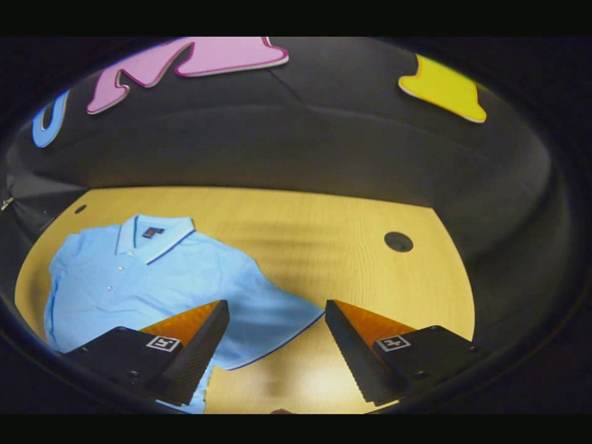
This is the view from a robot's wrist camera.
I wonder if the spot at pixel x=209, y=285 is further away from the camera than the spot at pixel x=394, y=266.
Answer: No
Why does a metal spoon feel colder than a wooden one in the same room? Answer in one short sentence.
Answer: Metal conducts heat away from your hand faster than wood does.
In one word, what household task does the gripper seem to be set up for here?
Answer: Folding
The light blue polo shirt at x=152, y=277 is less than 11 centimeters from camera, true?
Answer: No
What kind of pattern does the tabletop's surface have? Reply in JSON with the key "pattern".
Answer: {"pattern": "wood grain"}
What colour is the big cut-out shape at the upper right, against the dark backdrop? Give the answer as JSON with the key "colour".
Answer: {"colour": "yellow"}
